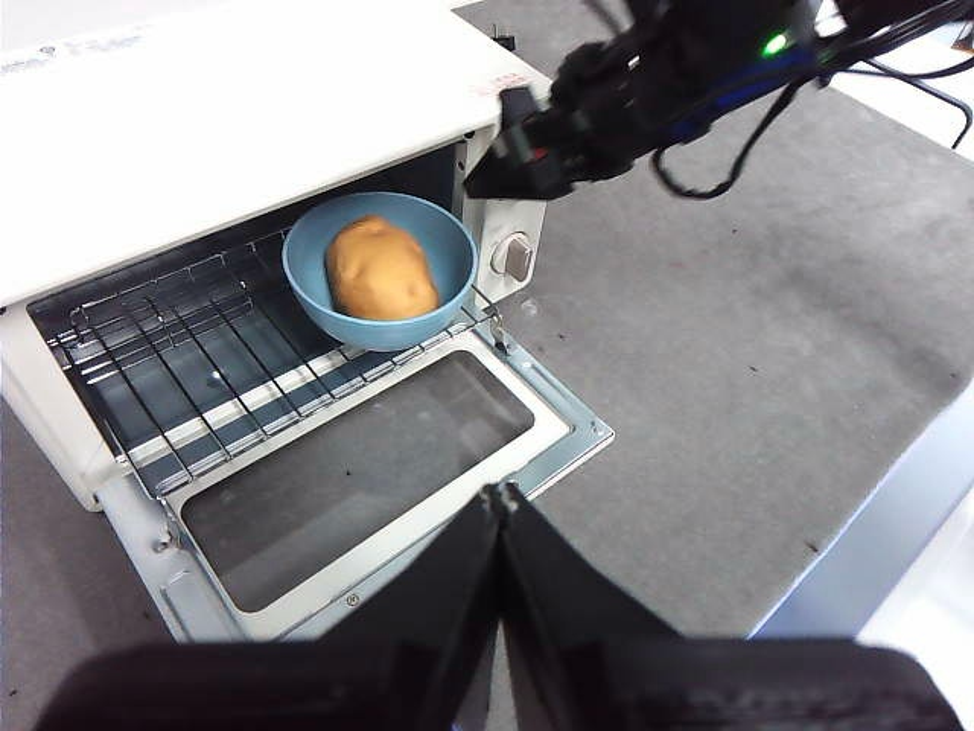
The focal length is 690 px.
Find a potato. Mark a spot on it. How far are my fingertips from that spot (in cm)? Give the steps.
Where the fingertips would meet: at (503, 532), depth ≈ 12.3 cm
Potato: at (382, 270), depth ≈ 44.2 cm
Ahead = object depth - fingertip depth = 44.2 - 12.3 = 31.9 cm
Right of the fingertips ≈ -7.5 cm
Down from the fingertips ≈ -9.1 cm
Total distance = sqrt(ahead^2 + right^2 + down^2) = sqrt(31.9^2 + (-7.5)^2 + (-9.1)^2) = 34.0 cm
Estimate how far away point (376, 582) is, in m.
0.439
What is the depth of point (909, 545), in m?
0.499
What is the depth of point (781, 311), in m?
0.637
